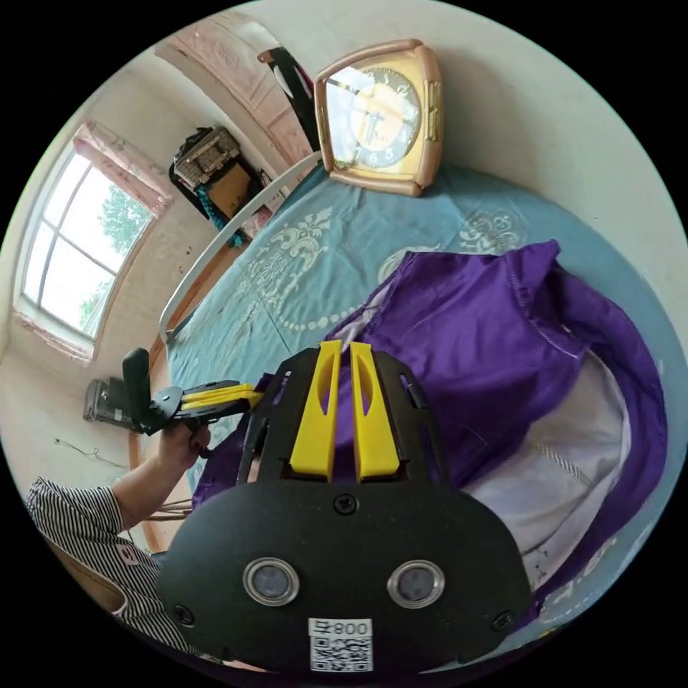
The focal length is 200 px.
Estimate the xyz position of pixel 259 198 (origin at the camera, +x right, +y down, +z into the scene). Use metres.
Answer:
(-0.301, -0.511, 0.534)

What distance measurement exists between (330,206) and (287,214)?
190 millimetres

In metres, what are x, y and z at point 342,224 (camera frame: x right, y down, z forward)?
(-0.013, -0.298, 0.429)

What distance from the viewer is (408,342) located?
0.864 ft

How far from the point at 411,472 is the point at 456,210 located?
444 millimetres

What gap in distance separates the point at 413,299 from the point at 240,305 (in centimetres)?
44.7

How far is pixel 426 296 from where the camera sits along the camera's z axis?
0.270m

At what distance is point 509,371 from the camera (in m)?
0.179

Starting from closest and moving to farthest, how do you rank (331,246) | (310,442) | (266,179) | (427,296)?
(310,442)
(427,296)
(331,246)
(266,179)

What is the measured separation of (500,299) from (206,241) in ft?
10.612

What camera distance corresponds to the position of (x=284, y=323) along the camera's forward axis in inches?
15.45

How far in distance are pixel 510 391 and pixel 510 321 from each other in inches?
3.26

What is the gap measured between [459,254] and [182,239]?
126.34 inches

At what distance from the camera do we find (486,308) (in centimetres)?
21.7

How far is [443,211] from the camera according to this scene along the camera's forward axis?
1.050 ft

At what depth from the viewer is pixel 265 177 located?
4.556 ft

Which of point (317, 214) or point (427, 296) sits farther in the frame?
point (317, 214)

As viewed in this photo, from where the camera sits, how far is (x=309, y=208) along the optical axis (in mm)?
531

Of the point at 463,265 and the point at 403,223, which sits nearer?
the point at 463,265

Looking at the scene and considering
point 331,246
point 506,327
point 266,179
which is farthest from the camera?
point 266,179

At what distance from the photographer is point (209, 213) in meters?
1.443

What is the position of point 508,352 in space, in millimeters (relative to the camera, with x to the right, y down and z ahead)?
(183, 3, 187)

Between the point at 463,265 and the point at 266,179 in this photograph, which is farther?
the point at 266,179
